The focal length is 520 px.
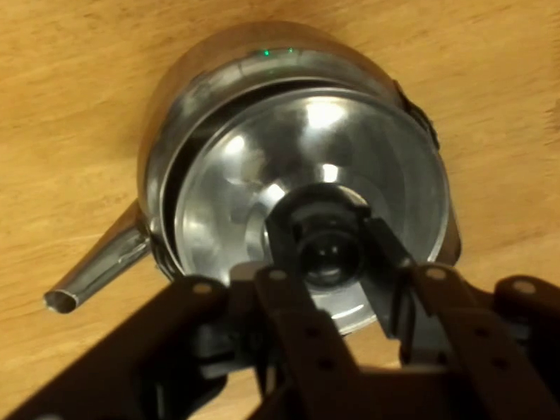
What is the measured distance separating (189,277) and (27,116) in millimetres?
151

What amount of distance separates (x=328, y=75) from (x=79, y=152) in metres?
0.132

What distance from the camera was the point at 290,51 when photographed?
172 millimetres

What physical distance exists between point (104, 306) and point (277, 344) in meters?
0.216

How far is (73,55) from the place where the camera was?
0.713 ft

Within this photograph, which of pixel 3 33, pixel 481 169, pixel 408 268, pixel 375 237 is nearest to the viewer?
pixel 408 268

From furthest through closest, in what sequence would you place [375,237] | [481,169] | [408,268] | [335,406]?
[481,169], [375,237], [408,268], [335,406]

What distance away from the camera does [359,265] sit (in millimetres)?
163

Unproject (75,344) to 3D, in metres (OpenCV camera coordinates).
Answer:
(-0.119, 0.078, 0.294)

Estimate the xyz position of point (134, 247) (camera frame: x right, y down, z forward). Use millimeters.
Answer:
(-56, 14, 197)

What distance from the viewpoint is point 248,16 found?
22.4 cm

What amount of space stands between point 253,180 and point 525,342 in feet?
0.282

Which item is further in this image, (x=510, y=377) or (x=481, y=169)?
(x=481, y=169)

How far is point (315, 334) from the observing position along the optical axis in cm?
9.8

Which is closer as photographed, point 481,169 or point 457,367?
point 457,367

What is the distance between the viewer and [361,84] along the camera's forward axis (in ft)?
0.564

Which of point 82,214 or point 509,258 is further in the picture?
point 509,258

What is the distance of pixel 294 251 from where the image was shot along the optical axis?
0.145 metres

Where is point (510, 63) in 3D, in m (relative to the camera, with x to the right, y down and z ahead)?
(0.111, -0.071, 0.259)

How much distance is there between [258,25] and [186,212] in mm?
88

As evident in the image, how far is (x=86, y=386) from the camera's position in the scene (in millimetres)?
87

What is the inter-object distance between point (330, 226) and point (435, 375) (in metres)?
0.065

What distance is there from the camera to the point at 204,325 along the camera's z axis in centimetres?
11.4
